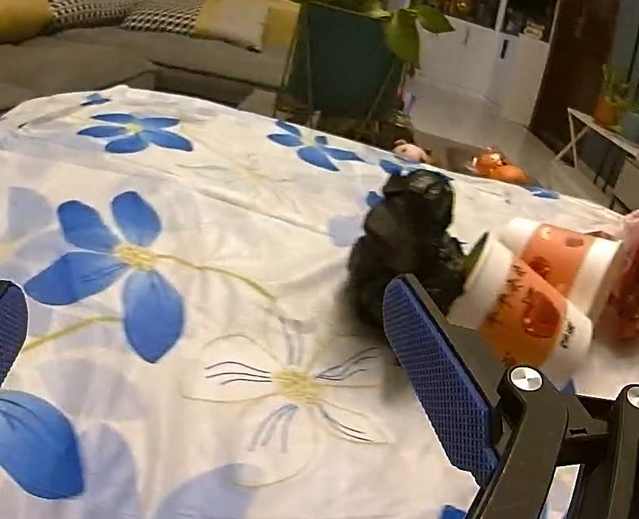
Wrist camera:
Q: Depth estimate for the spot at (281, 207), please.
A: Close to 31.7 cm.
Q: What is the distance between the spot at (170, 60) and the spot at (115, 262), measured point to point?
A: roughly 150.1 cm
Q: Out of the spot at (170, 60) and the spot at (92, 513), which one is the farther away?
A: The spot at (170, 60) sits farther back.
Q: What's the depth to the spot at (77, 187)?
A: Maybe 25.0 cm.
Q: What's the distance to the spot at (115, 262) from the camera position?
A: It's about 21.7 cm away.
Q: I want to know how far the spot at (415, 307) is from the camera.
A: 10.7 cm.
Q: So how far away from us is the spot at (171, 6) in this picture?
A: I'd estimate 186.6 cm.
